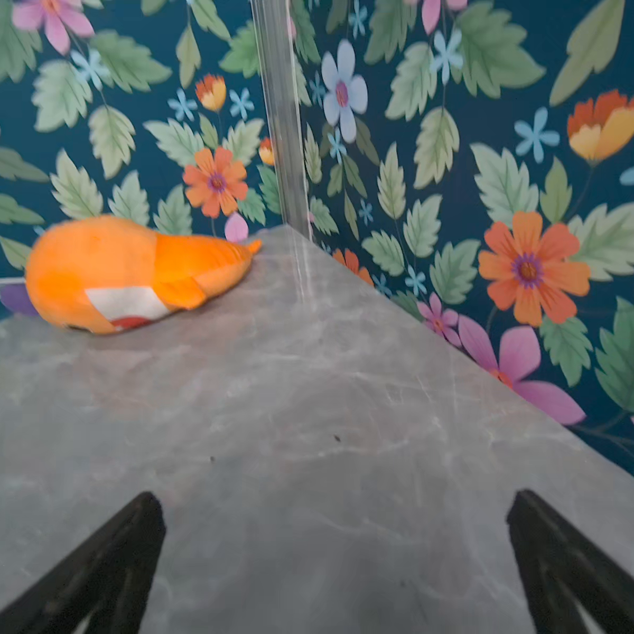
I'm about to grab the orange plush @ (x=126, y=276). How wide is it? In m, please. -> 0.090 metres
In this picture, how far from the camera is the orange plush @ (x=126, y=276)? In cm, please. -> 30.7 centimetres
